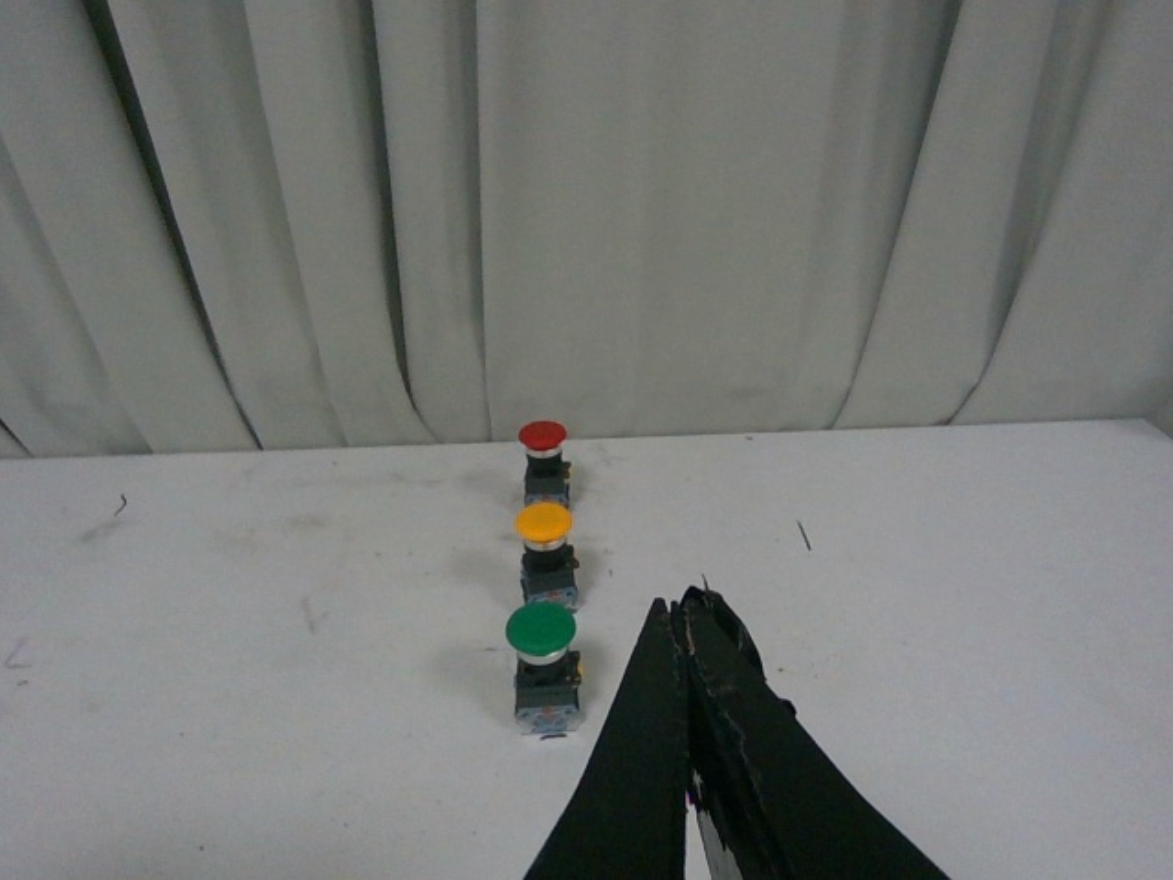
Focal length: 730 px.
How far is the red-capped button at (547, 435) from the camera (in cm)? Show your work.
Physical size ~ 3.6 cm
Opposite edges: (519, 439), (565, 433)
Size in pixels = sqrt((565 - 519)**2 + (439 - 433)**2) = 46 px
Distance = focal length * physical size / size in pixels = 730 * 3.6 / 46 = 57.1 cm
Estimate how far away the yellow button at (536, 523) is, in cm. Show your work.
Physical size ~ 3.6 cm
Opposite edges: (515, 523), (570, 523)
Size in pixels = 570 - 515 = 55 px
Distance = focal length * physical size / size in pixels = 730 * 3.6 / 55 = 47.8 cm
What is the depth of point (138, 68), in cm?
48.8
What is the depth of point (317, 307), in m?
0.599
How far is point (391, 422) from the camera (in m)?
0.687
